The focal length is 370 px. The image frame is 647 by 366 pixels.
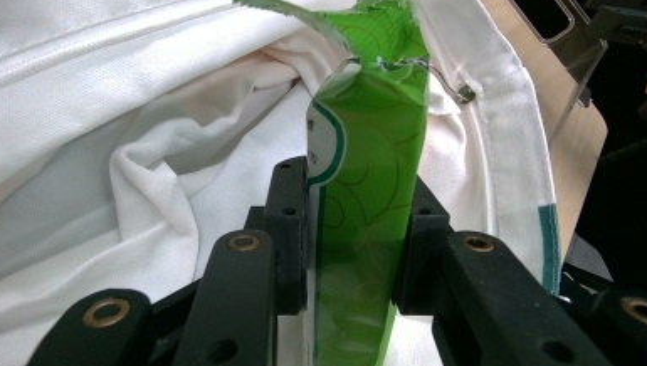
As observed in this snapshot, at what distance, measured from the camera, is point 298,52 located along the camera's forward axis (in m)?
0.21

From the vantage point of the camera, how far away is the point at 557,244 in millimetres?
161

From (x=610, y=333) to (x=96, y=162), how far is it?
178mm

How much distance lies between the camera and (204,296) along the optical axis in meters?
0.06

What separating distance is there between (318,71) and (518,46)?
0.35 metres

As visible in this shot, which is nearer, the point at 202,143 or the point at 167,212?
the point at 167,212

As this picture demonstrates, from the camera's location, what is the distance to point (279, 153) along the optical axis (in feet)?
0.65

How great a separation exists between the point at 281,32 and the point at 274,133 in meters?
0.05

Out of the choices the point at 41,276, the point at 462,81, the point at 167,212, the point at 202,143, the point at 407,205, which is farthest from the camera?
the point at 462,81

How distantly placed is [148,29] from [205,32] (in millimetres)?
23

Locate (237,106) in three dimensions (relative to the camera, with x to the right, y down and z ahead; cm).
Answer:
(-4.5, -4.0, 18.9)

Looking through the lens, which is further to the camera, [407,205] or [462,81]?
[462,81]

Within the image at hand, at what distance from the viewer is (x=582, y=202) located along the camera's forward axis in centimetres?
39.1

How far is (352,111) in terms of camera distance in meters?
0.07

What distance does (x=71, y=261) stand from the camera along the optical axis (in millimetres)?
134

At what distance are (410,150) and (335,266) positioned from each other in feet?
0.11

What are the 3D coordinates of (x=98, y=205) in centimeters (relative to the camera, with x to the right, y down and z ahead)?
(-9.7, 1.0, 15.5)

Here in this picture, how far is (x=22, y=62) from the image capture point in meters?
0.11

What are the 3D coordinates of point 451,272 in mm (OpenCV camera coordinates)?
(26, 18, 74)

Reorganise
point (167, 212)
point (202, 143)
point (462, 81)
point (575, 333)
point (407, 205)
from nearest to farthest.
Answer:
1. point (575, 333)
2. point (407, 205)
3. point (167, 212)
4. point (202, 143)
5. point (462, 81)

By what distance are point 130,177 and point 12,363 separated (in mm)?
74

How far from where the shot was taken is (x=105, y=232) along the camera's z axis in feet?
0.50

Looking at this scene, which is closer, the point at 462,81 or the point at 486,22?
the point at 486,22
